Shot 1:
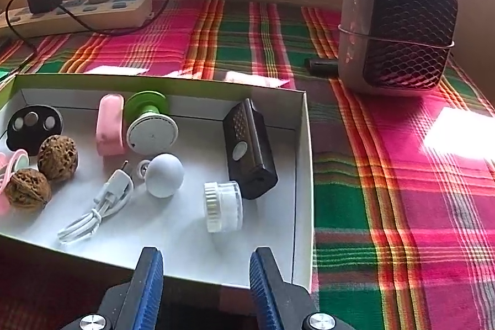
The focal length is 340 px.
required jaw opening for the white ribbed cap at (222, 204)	1.9 centimeters.
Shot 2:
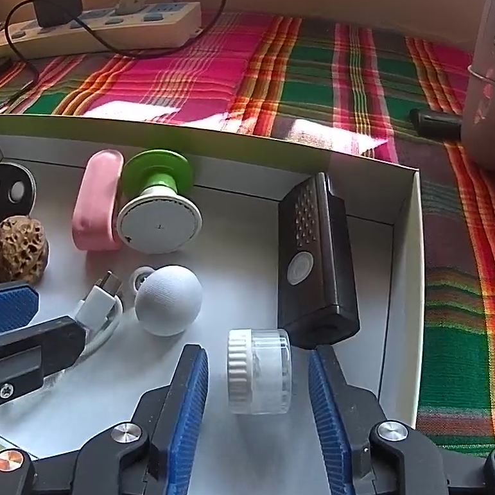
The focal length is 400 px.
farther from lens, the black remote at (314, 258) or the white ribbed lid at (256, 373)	The black remote.
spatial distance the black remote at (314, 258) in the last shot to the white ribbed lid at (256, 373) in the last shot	4.6 centimeters.
